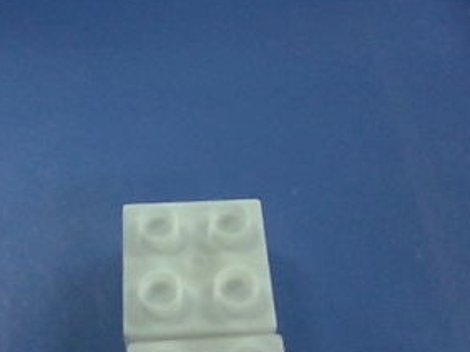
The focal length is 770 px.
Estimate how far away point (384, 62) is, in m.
0.228
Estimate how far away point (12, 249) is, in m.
0.192
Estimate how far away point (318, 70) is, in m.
0.226
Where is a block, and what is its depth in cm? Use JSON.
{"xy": [193, 254], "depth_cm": 16.8}
